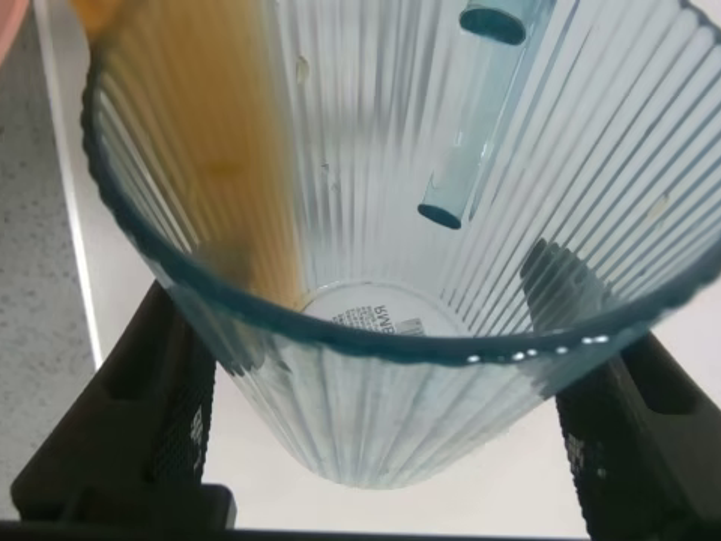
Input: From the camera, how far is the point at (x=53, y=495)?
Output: 6.1 centimeters
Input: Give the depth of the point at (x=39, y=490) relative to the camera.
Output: 6.1 centimeters
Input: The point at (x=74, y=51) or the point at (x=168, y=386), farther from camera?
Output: the point at (x=74, y=51)
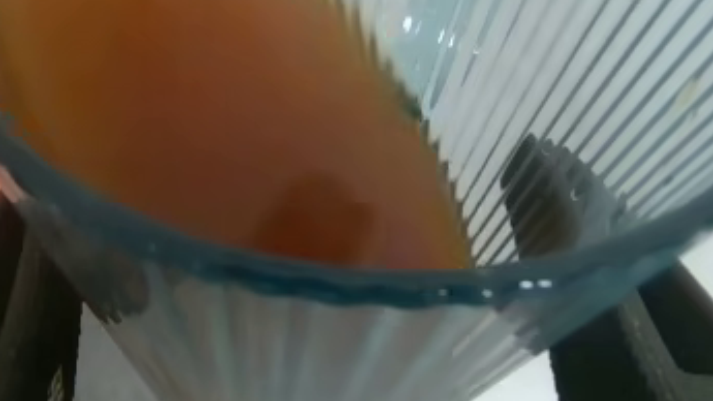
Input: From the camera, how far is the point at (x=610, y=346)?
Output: 9.3 centimeters
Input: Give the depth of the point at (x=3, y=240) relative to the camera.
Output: 8.6 centimeters
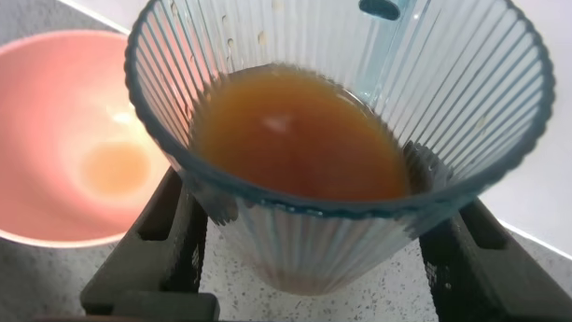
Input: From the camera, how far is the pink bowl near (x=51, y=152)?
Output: 21.5 centimeters
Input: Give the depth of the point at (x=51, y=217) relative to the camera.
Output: 18.6 centimeters
